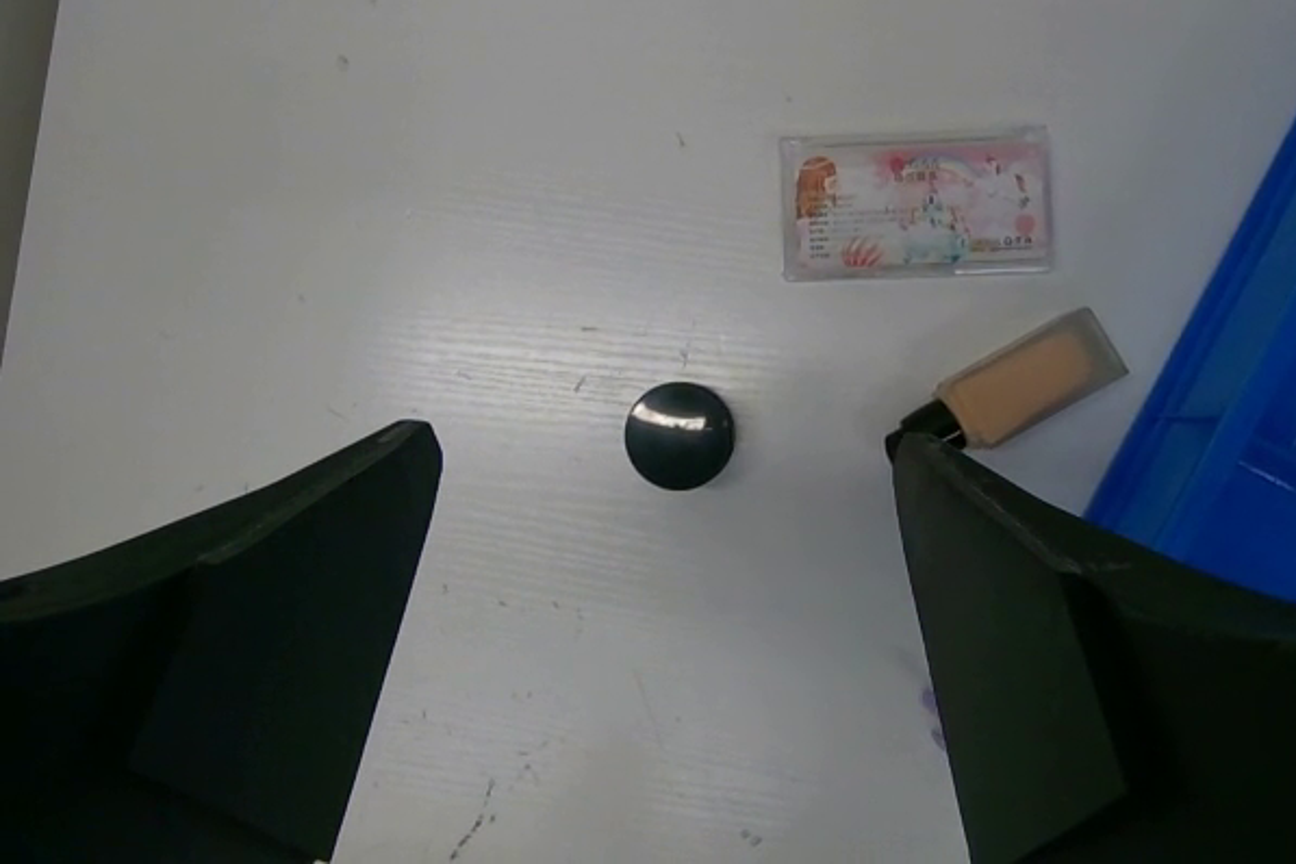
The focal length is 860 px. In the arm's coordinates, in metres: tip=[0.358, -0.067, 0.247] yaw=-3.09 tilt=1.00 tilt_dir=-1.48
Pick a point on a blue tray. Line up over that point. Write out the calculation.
Blue tray: at (1294, 515)
Going straight down, the gripper lands at: (712, 447)
Error right in the image ≈ 0.243 m
Error up in the image ≈ -0.028 m
Image right, in the arm's axes = (cos(yaw), sin(yaw)) = (cos(-3.09), sin(-3.09)) = (-0.999, -0.052)
Image up, in the arm's axes = (-sin(yaw), cos(yaw)) = (0.052, -0.999)
Move = error right × image right + error up × image up = 0.243 × (-0.999, -0.052) + (-0.028) × (0.052, -0.999) = (-0.244, 0.015) m
New position = tip + move = (0.358, -0.067) + (-0.244, 0.015) = (0.114, -0.052) m
Distance to move = √((-0.244)² + 0.015²) = 0.244 m
Lined up before moving (within 0.02 m)? 0.244 ≥ 0.02, so no
